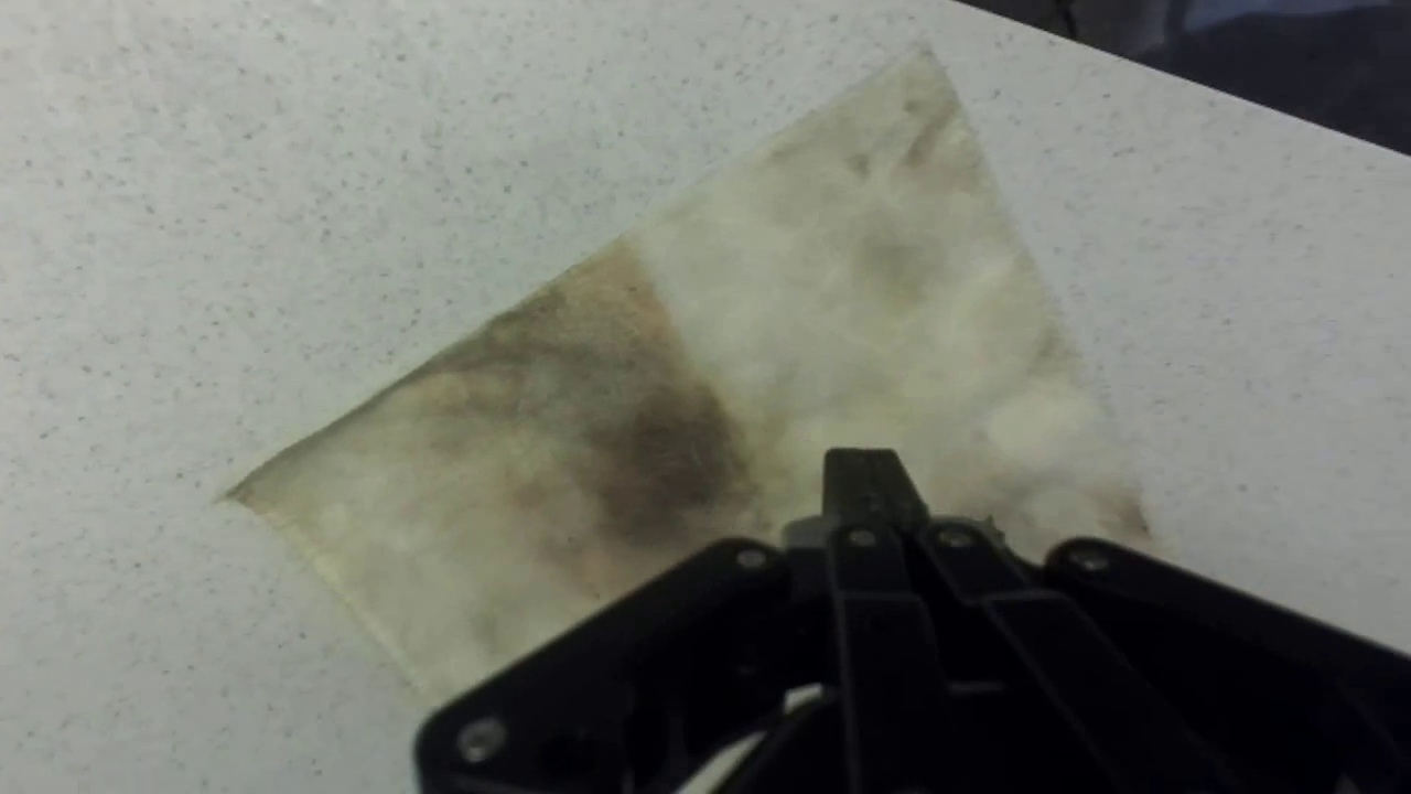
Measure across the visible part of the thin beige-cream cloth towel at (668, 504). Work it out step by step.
Actual size ≈ 29.3 cm
Edges: (398, 660), (1044, 289)
Apparent size = √((1044 - 398)² + (660 - 289)²) = 745 px
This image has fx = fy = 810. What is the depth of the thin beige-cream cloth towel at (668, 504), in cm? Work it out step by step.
Depth = focal length × actual size / apparent size = 810 × 29.3 / 745 = 31.9 cm
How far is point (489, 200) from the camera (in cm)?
27.8
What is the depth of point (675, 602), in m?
0.11
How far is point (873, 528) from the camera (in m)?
0.13
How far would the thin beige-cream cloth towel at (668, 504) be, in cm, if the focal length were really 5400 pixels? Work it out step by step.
Depth = focal length × actual size / apparent size = 5400 × 29.3 / 745 = 212.4 cm
